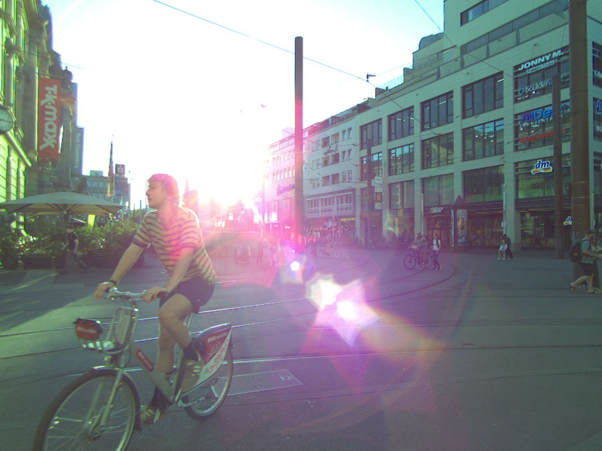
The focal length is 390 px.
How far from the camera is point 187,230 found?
106 inches

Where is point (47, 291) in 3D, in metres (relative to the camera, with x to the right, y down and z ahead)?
(-6.50, 1.64, 9.57)

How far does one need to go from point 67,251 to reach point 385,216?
42.9 meters

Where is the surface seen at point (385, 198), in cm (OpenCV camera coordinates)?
(1113, -349, 5193)

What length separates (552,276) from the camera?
1293 centimetres

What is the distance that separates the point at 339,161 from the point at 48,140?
40958 mm

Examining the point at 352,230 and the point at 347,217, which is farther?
the point at 352,230

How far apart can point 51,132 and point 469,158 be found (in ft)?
127

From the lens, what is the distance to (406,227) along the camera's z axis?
5474cm

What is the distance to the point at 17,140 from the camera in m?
24.6

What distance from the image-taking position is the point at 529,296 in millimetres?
9087

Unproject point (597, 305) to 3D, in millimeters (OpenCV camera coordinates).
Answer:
(5964, 1545, 8157)

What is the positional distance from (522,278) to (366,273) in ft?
16.1

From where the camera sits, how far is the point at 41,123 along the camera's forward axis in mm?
28757

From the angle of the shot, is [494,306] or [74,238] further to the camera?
[74,238]

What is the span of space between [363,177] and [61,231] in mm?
37476

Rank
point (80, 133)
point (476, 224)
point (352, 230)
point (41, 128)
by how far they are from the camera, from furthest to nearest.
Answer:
point (352, 230)
point (80, 133)
point (476, 224)
point (41, 128)

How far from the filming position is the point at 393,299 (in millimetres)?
8660

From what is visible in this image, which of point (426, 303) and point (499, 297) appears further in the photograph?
point (499, 297)

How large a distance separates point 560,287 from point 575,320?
4494 mm

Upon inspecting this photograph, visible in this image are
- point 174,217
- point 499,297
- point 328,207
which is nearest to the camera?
point 174,217

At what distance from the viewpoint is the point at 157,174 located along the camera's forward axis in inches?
107

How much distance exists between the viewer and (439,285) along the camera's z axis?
11.2 meters
